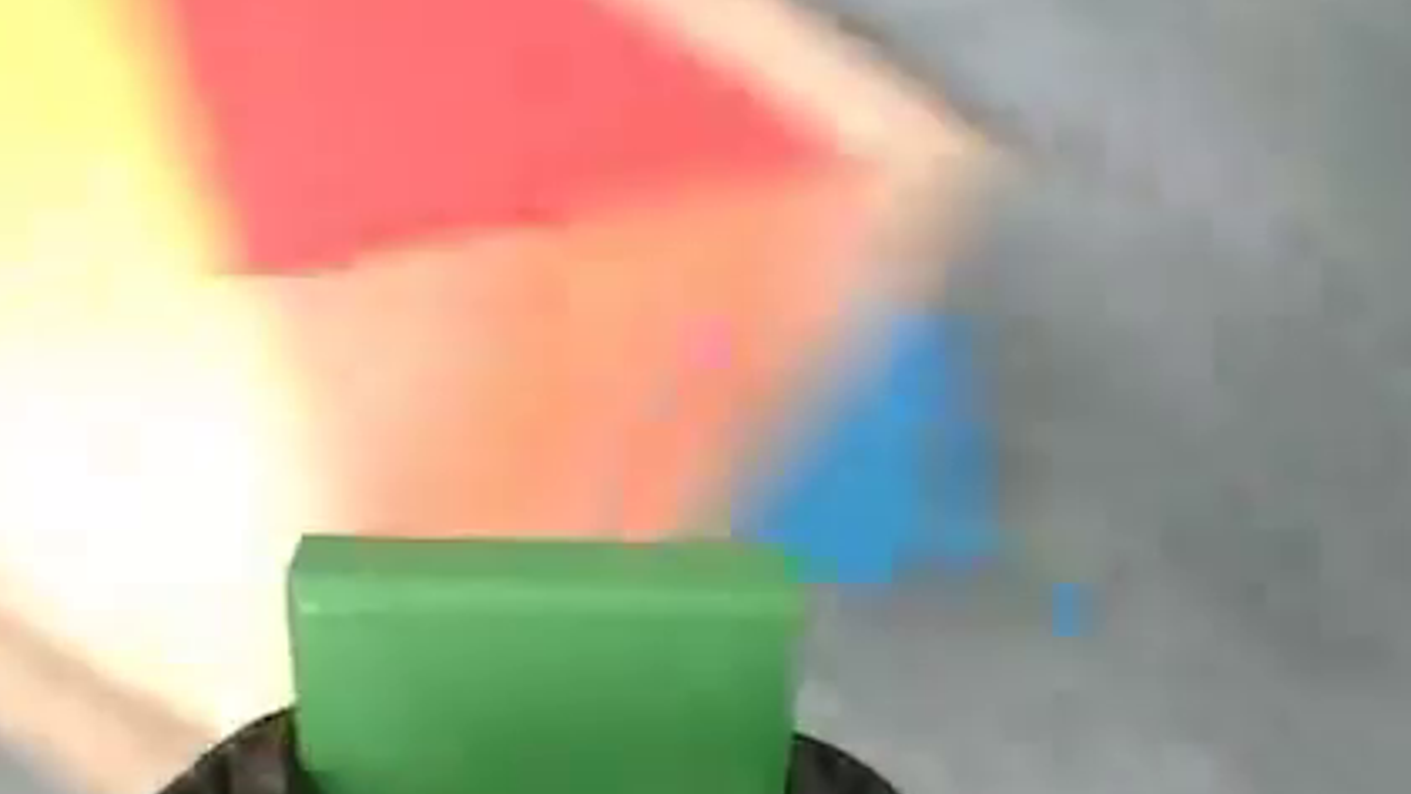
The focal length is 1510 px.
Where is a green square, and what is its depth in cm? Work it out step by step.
Location: (544, 728)
Edge pixels: (303, 749), (786, 758)
Size in pixels = √((786 − 303)² + (758 − 749)²) = 483 px
Physical size ≈ 3.6 cm
Depth = focal length × physical size / size in pixels = 1510 × 3.6 / 483 = 11.3 cm
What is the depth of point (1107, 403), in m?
0.183
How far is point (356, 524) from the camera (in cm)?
17.3
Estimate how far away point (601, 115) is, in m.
0.163
